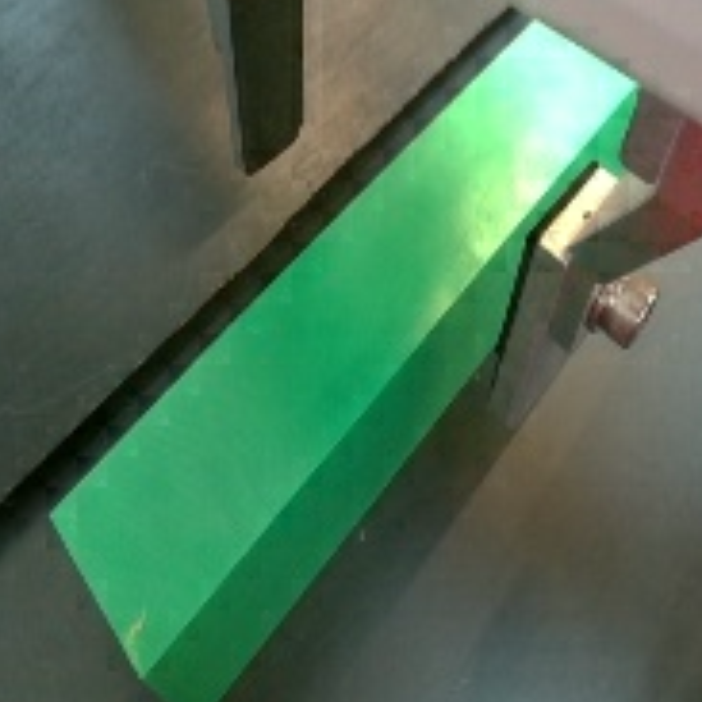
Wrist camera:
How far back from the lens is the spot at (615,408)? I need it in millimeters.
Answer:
172 millimeters
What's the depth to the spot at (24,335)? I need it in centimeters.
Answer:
16.4 centimeters
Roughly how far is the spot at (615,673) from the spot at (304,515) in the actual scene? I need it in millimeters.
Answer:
78 millimeters
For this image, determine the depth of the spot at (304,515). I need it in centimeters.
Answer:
13.4 centimeters
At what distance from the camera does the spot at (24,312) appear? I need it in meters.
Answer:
0.164 meters
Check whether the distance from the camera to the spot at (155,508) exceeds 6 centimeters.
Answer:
yes
